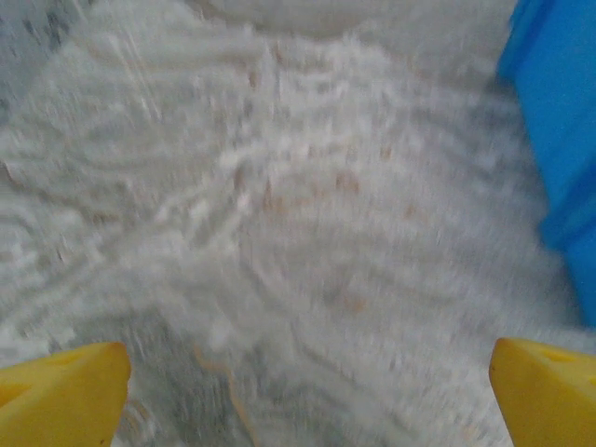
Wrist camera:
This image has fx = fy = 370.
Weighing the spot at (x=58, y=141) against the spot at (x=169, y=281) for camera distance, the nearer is the spot at (x=169, y=281).
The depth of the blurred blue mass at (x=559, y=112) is 196 mm.
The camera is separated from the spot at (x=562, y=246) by 183 mm.
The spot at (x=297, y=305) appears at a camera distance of 178 mm.
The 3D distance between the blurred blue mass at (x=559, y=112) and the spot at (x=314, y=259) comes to 155 mm.
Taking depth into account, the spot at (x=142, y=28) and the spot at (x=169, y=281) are 236 mm apart.
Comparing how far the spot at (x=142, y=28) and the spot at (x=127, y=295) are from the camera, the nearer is the spot at (x=127, y=295).
